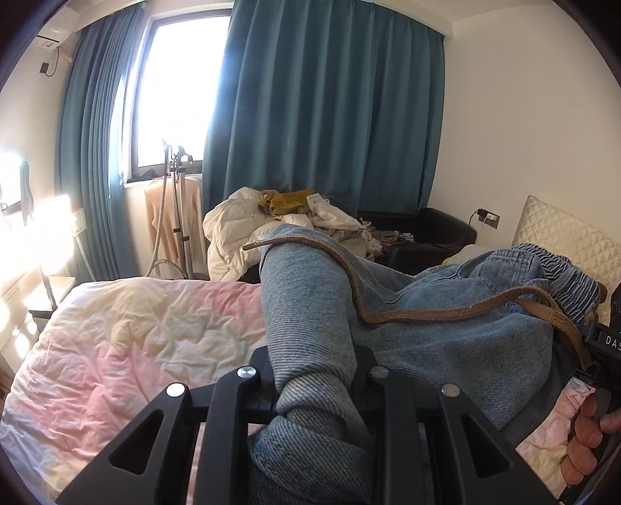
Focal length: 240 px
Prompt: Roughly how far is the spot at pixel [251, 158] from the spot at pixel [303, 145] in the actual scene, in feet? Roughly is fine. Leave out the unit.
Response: 1

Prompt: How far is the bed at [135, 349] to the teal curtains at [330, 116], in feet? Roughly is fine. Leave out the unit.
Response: 5

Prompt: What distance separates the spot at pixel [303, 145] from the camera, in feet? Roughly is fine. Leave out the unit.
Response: 5

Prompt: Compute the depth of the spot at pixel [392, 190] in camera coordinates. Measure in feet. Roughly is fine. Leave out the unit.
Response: 6

